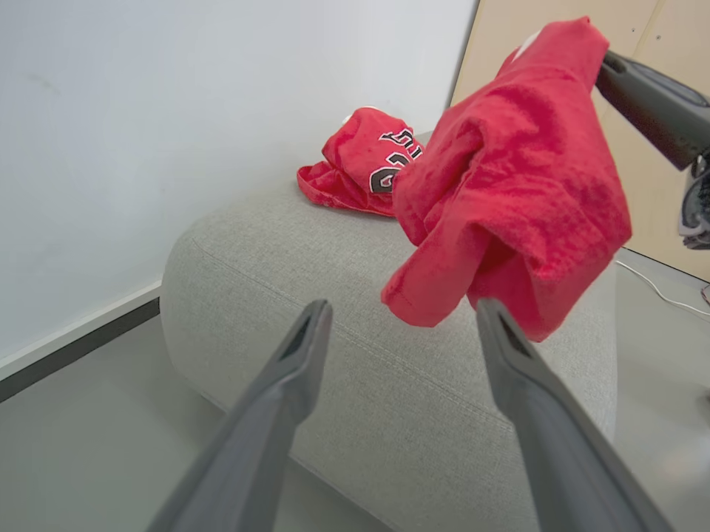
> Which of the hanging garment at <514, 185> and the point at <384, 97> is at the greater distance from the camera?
point at <384, 97>
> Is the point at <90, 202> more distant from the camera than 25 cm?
Yes.
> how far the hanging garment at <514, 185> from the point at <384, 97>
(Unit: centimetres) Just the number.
110.3
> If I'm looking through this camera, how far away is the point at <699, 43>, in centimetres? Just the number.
100.3
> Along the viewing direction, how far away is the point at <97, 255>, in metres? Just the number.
0.620
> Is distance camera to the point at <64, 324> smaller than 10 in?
No.
